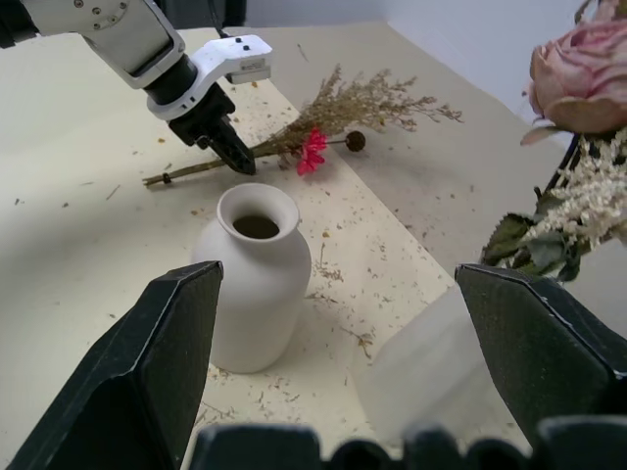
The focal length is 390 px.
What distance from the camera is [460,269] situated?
0.11 m

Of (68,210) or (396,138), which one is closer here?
(68,210)

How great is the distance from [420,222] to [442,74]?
1.457 feet

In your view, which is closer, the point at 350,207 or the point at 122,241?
the point at 122,241

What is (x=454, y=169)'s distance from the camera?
0.53m

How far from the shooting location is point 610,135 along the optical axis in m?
0.14

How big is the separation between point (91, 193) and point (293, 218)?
0.26 meters

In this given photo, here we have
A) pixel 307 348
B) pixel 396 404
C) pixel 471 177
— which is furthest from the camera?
pixel 471 177

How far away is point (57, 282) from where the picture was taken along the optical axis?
11.99 inches

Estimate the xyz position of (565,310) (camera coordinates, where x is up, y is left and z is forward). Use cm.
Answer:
(-1.4, -4.6, 6.9)

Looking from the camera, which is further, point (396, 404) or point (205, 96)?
point (205, 96)

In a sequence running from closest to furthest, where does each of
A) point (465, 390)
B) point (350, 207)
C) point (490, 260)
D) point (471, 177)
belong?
point (490, 260)
point (465, 390)
point (350, 207)
point (471, 177)

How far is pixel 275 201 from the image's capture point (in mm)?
225

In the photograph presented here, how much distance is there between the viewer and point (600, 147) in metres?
0.14

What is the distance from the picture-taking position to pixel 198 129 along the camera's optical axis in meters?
0.36

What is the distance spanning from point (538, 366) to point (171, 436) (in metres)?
0.07

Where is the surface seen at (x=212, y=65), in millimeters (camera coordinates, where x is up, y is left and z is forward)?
(146, 83, 334)

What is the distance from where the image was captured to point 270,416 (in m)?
0.27

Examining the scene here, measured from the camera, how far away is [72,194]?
1.199ft

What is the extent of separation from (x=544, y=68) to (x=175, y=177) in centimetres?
34.7

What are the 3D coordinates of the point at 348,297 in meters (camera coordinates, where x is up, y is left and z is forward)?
(-0.058, -0.036, 0.351)

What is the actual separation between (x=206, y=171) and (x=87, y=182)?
4.57 inches

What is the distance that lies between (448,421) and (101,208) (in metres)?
0.34
